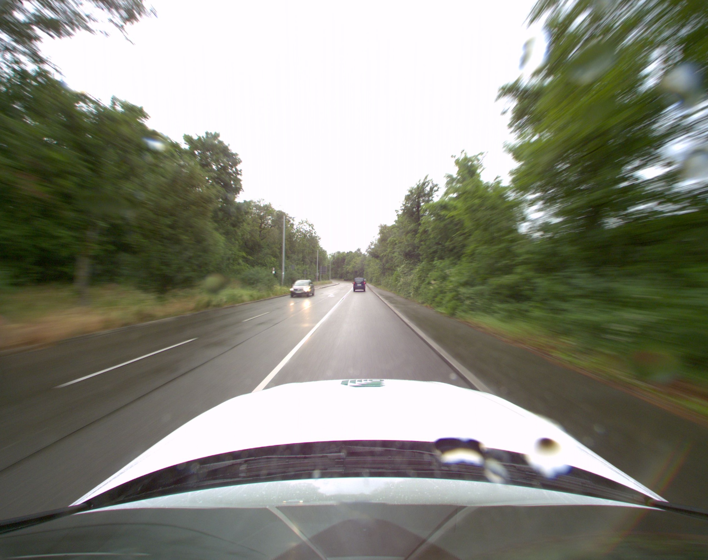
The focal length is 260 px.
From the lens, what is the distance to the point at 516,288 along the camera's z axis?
8.16 metres

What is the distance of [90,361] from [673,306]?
9153 millimetres

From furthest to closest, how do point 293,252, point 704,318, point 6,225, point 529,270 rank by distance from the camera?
point 293,252, point 6,225, point 529,270, point 704,318

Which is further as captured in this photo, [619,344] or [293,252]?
[293,252]

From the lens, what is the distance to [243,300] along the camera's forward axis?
17405 millimetres

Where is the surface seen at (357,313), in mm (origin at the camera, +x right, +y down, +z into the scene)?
(-74, 1527, 11584)

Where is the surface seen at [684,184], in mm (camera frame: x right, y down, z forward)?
(6592, -1882, 5360)

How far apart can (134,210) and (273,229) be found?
128ft

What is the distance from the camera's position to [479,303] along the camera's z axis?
8.60 m

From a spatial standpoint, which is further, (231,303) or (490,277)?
(231,303)

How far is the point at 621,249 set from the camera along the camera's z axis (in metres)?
6.81

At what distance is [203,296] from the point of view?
1291cm

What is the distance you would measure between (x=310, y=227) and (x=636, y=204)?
221ft

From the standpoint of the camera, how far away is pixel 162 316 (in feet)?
33.5

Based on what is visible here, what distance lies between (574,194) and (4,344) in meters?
12.0

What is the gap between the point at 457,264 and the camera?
13.3m

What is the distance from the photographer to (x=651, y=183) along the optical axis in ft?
19.5

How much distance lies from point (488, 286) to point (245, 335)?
7.48 metres

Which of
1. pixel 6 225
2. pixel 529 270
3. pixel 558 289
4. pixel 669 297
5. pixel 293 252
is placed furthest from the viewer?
pixel 293 252

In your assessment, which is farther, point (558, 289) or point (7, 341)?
point (558, 289)

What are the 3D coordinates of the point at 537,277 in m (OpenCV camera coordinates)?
(4.56, -0.02, 6.77)

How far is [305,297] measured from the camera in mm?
22882

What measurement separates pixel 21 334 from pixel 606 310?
9404mm
